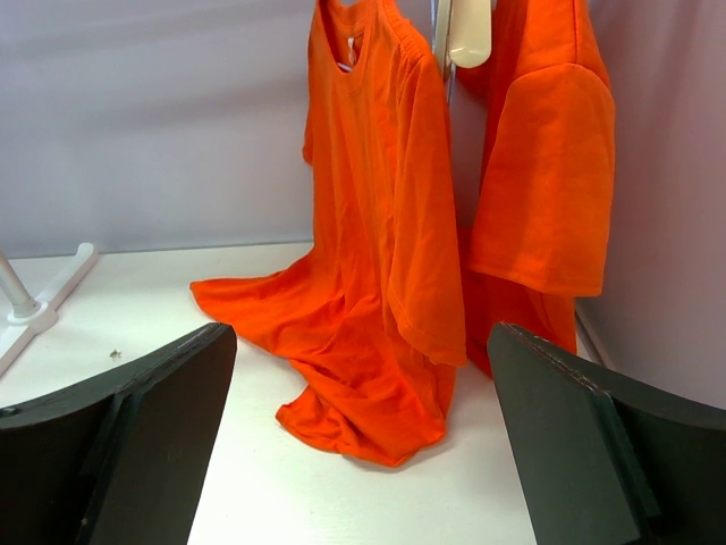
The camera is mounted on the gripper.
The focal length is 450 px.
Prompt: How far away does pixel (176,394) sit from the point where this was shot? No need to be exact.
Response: 0.11 m.

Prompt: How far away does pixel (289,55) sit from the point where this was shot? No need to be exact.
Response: 0.65 m.

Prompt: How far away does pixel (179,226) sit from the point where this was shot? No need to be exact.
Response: 0.82 m.

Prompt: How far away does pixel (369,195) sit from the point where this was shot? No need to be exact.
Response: 0.47 m.

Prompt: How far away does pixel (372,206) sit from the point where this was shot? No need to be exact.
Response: 0.45 m.

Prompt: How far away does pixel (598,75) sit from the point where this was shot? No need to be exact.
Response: 0.27 m.

